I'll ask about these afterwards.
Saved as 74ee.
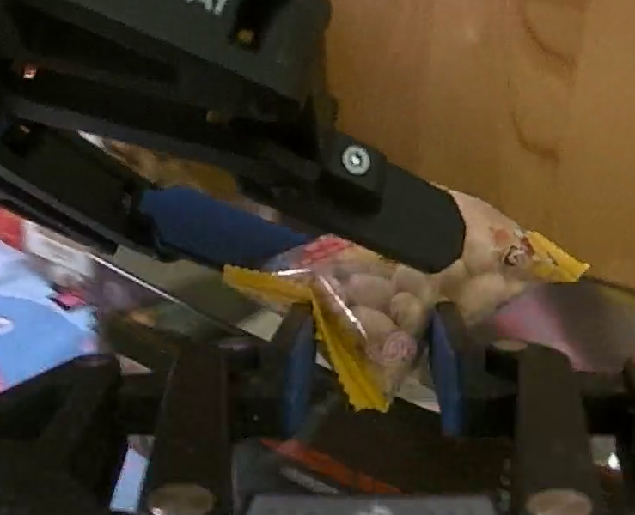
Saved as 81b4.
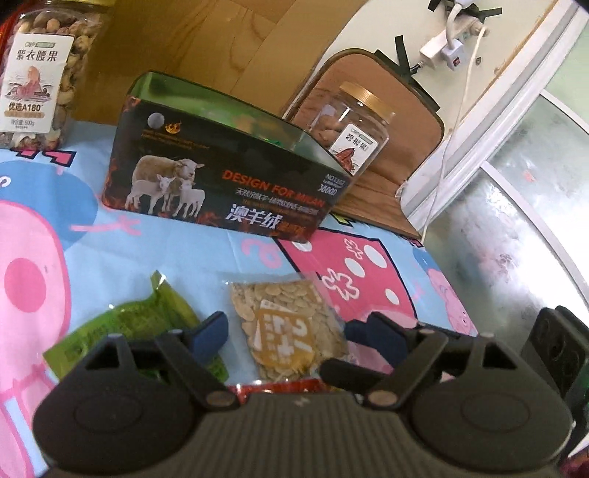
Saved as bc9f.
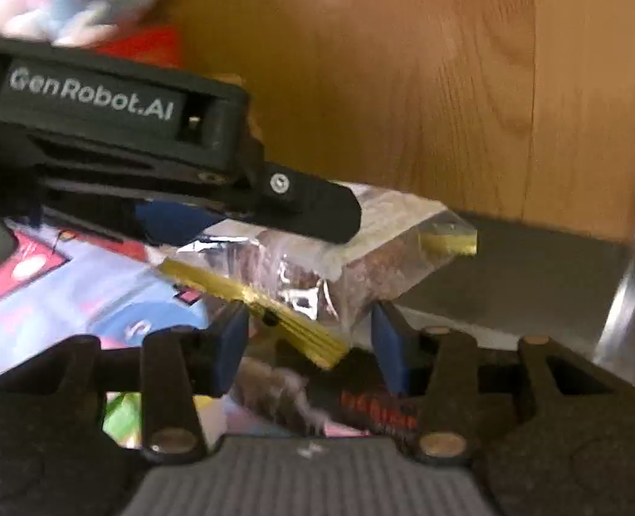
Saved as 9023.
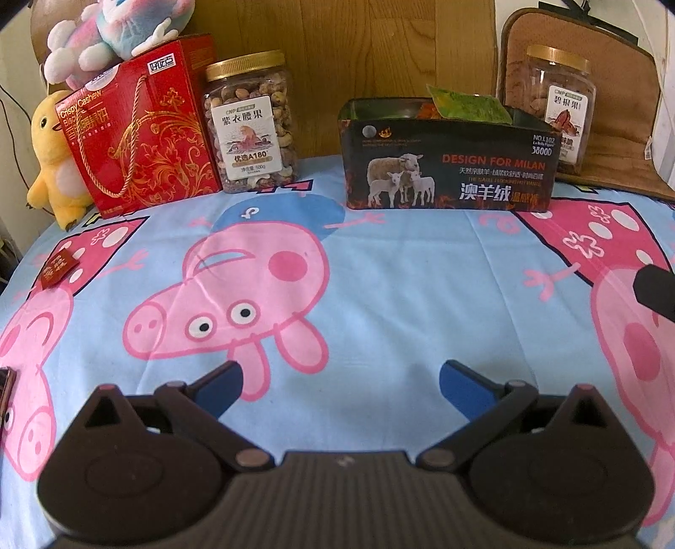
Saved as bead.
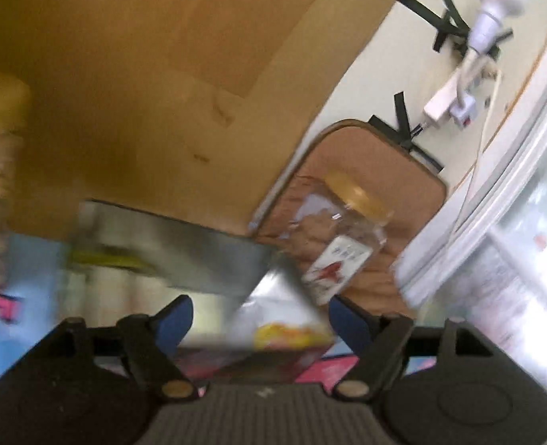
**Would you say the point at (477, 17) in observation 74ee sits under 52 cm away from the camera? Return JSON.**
{"answer": true}

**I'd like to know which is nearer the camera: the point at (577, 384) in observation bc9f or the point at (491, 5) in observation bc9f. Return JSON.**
{"answer": "point at (577, 384) in observation bc9f"}

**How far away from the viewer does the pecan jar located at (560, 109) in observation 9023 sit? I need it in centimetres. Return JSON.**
{"answer_cm": 27.2}

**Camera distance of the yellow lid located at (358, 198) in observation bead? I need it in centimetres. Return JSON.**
{"answer_cm": 31.9}

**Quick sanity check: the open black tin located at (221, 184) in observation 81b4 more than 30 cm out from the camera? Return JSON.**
{"answer": false}

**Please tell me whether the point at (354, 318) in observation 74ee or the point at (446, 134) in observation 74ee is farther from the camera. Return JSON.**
{"answer": "point at (446, 134) in observation 74ee"}

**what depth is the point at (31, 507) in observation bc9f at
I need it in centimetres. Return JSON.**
{"answer_cm": 4.0}

